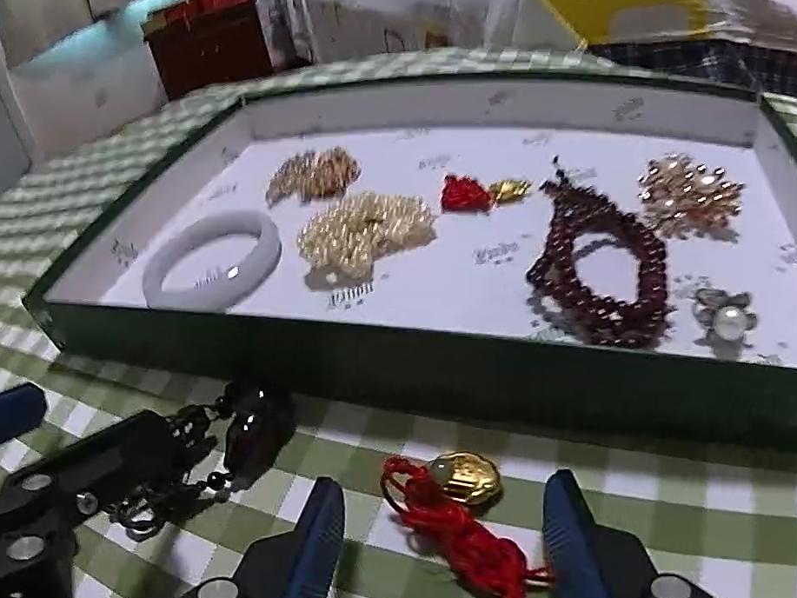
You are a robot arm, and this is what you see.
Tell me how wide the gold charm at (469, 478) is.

Width-wise, the gold charm at (469, 478) comes in at 0.015 m.

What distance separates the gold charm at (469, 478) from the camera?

In camera coordinates, the gold charm at (469, 478) has a depth of 0.135 m.

